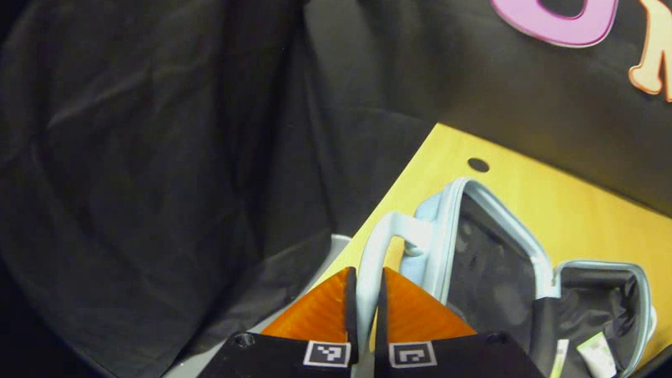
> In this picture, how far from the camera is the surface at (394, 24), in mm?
Around 522 millimetres.
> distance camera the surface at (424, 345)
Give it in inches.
Close to 2.6 inches.
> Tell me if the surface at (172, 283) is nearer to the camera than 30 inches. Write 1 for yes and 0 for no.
1
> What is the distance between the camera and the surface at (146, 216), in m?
The depth is 0.419 metres.
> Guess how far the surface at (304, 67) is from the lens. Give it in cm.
Roughly 64.2 centimetres.
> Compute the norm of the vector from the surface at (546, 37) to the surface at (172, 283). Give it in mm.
Best guess: 1048 millimetres.
